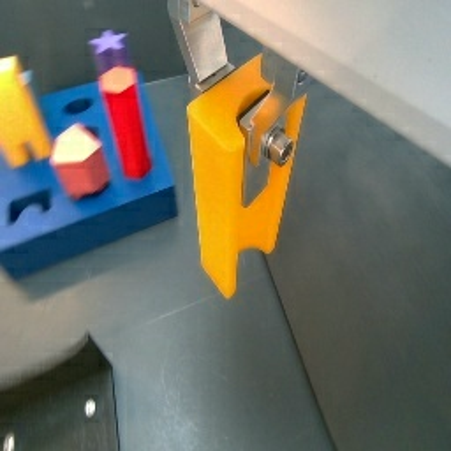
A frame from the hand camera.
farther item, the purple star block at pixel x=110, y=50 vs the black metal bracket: the purple star block
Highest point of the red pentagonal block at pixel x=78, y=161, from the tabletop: 10.0 centimetres
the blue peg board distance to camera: 33.4 centimetres
